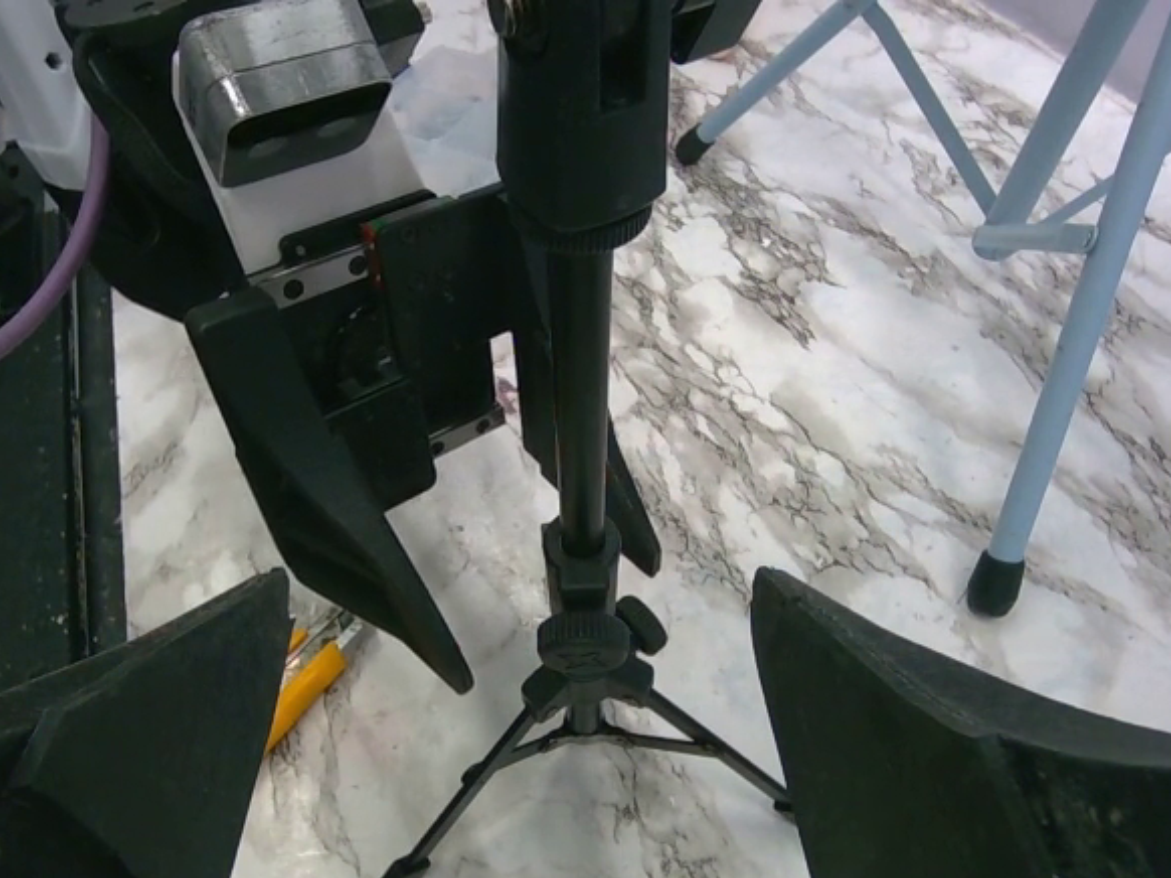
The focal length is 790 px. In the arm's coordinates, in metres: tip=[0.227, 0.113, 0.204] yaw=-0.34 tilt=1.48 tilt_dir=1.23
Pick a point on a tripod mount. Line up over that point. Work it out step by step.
Tripod mount: at (584, 65)
Where the gripper would land: (546, 826)
Error right in the picture: about 0.013 m
Error up in the picture: about 0.023 m
Picture right, in the arm's axes = (cos(yaw), sin(yaw)) = (cos(-0.34), sin(-0.34)) = (0.943, -0.333)
Picture up, in the arm's axes = (-sin(yaw), cos(yaw)) = (0.333, 0.943)
Move = error right * picture right + error up * picture up = 0.013 * (0.943, -0.333) + 0.023 * (0.333, 0.943) = (0.020, 0.017) m
Goal = tip + move = (0.227, 0.113) + (0.020, 0.017) = (0.247, 0.130) m
Distance to move = sqrt(0.020^2 + 0.017^2) = 0.026 m
Already lined up (within 0.02 m)? 0.026 >= 0.02, so no
